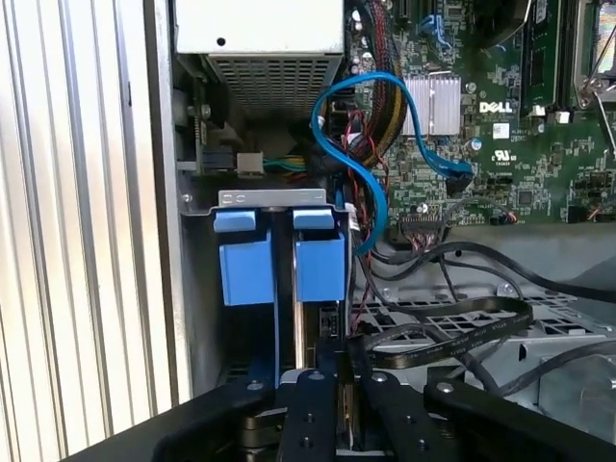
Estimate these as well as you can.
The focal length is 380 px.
Could you check which is nearer to the camera, the spot at pixel (224, 445) or the spot at pixel (537, 318)?
spot at pixel (224, 445)
Depth reading at the spot at pixel (449, 174)? Measure in centimetres. Just the number.
29.0
what is distance of the spot at pixel (300, 327) to the camera
Measure in centimetres. Just the number.
16.8
